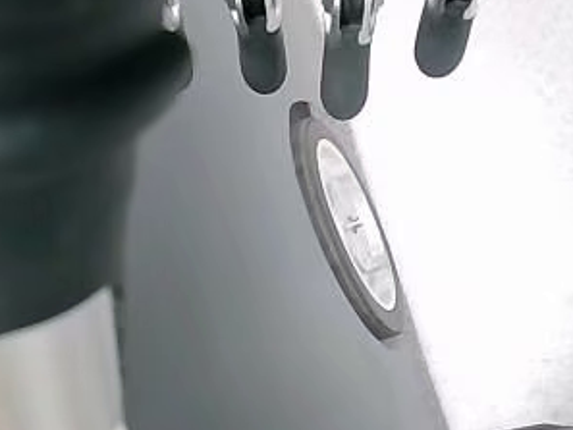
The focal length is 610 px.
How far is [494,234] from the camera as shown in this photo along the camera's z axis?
59.0 centimetres

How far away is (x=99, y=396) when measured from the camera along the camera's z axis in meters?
0.078

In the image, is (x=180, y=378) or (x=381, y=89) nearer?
(x=180, y=378)

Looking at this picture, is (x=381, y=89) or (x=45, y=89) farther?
(x=381, y=89)

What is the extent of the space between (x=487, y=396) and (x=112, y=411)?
0.535 m

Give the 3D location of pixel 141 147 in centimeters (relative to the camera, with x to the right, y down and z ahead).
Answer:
(-6.1, -2.8, 25.2)

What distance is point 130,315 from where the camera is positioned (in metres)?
0.198

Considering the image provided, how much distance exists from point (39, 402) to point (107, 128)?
34 mm

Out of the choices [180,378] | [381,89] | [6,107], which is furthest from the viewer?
[381,89]

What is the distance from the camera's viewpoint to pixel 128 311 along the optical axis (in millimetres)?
198

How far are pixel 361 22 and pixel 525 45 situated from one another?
1.712 ft

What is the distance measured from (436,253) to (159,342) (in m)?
0.445

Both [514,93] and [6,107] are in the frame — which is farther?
[514,93]

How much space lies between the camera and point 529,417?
21.27 inches

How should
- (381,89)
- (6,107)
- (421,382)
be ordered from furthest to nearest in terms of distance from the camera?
(381,89) → (421,382) → (6,107)

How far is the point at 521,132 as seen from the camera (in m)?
0.602

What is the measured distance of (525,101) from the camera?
1.999 feet

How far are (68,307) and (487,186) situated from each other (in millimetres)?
582

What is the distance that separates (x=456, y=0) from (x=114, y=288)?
4.57 inches

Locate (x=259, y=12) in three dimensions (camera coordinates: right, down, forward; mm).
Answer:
(-8, -56, 169)

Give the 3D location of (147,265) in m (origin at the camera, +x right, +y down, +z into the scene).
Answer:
(-0.051, 0.018, 0.221)

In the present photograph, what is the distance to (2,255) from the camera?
0.190 ft

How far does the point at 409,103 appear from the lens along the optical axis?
665 mm
